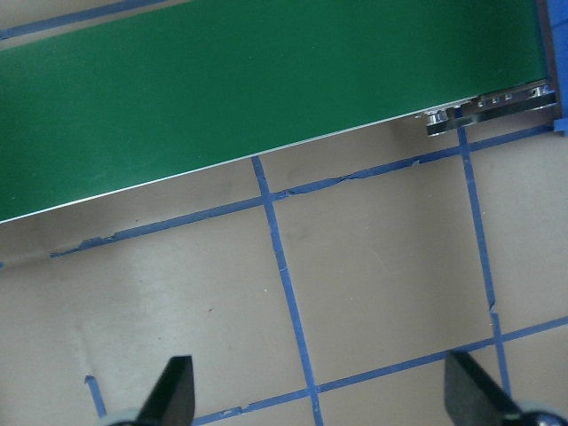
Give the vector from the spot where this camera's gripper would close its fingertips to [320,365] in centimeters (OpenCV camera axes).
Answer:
(3.0, 12.5, 33.5)

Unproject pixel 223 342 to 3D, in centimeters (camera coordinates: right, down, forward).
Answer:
(-7.3, 15.1, 48.4)

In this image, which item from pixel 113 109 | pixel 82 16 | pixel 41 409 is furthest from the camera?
pixel 41 409

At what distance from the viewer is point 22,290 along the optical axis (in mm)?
460

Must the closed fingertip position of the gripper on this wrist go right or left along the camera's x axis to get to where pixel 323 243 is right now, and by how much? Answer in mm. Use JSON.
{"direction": "right", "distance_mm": 32}

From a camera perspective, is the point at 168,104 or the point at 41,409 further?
the point at 41,409

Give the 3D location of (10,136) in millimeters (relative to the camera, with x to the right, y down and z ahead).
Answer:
(-253, -70, 376)

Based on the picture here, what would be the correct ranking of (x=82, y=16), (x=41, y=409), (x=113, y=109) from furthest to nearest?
(x=41, y=409)
(x=82, y=16)
(x=113, y=109)

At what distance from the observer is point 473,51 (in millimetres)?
398

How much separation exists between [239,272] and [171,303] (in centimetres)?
8.5

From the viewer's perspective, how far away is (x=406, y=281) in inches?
19.38

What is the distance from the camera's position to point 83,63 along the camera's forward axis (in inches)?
14.76

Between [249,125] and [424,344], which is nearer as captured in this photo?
[249,125]

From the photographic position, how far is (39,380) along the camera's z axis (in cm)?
47.2

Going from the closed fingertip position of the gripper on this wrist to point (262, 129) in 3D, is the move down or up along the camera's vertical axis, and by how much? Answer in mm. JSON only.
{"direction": "up", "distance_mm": 137}

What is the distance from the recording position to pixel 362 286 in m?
0.489

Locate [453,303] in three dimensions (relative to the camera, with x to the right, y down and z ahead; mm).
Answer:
(202, 110, 499)

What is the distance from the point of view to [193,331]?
48.0cm

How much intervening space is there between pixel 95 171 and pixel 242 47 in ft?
0.587

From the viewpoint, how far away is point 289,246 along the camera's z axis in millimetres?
477

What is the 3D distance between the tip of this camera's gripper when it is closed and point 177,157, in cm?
27.6

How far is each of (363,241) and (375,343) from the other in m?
0.125

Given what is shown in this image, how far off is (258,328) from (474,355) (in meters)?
0.269

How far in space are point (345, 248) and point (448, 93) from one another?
7.82 inches

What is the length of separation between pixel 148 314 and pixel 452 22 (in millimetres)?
443

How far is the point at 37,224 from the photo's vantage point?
0.454m

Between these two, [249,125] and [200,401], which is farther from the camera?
[200,401]
